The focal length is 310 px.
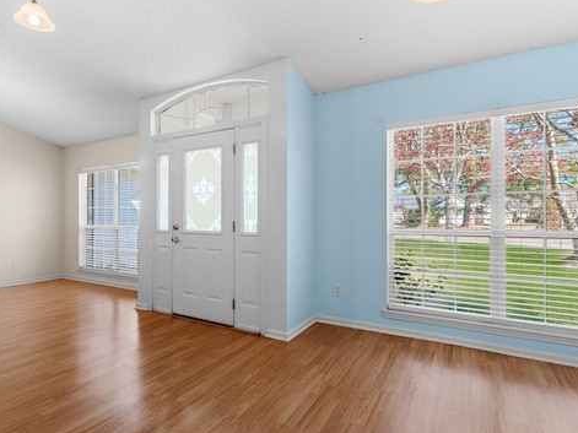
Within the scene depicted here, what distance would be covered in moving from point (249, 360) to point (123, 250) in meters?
3.90

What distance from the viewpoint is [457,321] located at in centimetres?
297

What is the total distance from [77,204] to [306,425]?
6.19 metres

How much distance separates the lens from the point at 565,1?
2.27 m

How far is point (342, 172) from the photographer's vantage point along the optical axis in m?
3.56

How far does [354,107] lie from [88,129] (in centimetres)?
455

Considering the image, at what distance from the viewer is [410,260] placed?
10.6ft

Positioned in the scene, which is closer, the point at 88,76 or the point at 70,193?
the point at 88,76

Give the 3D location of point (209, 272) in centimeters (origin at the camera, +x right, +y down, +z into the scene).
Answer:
(-93, 66, 367)

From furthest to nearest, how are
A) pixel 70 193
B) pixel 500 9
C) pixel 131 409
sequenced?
pixel 70 193, pixel 500 9, pixel 131 409

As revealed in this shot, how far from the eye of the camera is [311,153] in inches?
144

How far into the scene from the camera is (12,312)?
4.06 meters

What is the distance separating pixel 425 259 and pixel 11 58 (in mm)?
5153

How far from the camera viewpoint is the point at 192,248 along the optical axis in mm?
3812

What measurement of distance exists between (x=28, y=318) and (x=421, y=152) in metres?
4.93

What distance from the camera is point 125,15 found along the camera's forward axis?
110 inches

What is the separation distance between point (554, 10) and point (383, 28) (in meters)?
1.23

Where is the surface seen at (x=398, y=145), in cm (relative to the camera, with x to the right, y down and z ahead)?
(116, -75, 332)

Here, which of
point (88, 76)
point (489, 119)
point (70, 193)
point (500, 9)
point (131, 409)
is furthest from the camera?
point (70, 193)

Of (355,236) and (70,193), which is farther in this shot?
(70,193)

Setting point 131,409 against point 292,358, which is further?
point 292,358

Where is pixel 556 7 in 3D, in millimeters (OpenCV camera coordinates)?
(1994, -1554, 2321)

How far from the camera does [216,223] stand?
3646 millimetres
